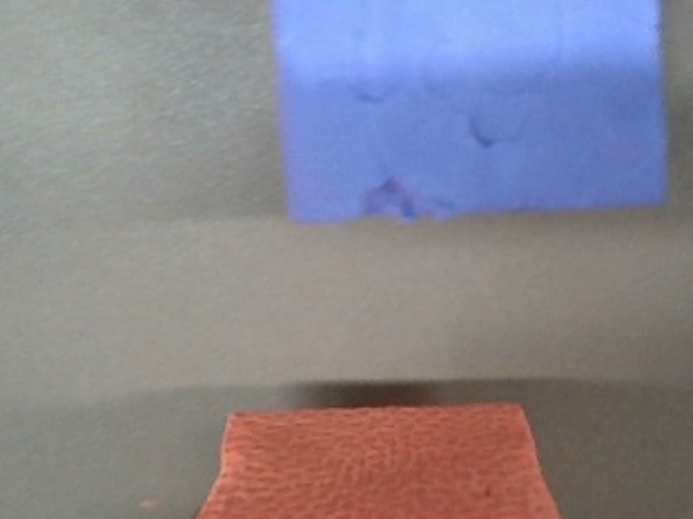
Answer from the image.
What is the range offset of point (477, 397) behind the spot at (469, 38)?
About 7.0 centimetres.
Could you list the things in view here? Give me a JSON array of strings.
["blue block-like object with a chipped edge", "reddish-orange textured gripper finger", "grey-brown surface"]
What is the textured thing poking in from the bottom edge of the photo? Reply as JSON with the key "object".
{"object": "reddish-orange gripper finger"}
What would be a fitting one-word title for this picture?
Approach
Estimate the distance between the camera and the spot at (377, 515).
About 12.9 centimetres.
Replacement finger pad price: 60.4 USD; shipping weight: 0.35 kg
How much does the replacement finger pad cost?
The replacement finger pad costs 60.4 USD.
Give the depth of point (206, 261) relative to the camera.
About 20.0 centimetres.
